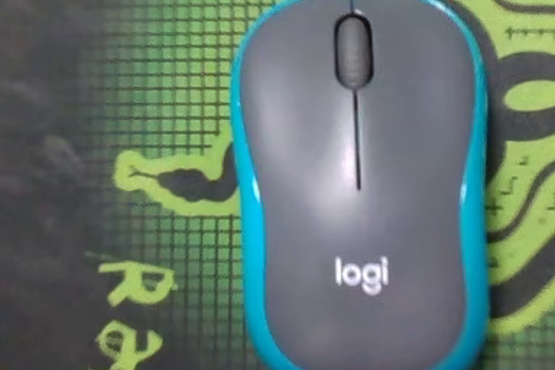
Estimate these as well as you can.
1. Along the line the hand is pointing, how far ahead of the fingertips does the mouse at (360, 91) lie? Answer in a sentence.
Measured along the approach axis, the fingertips are short of the mouse at (360, 91) by 7.3 centimeters.
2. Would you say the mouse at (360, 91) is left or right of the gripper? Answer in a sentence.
Aligning the TCP with the mouse at (360, 91) requires a shift to the right.
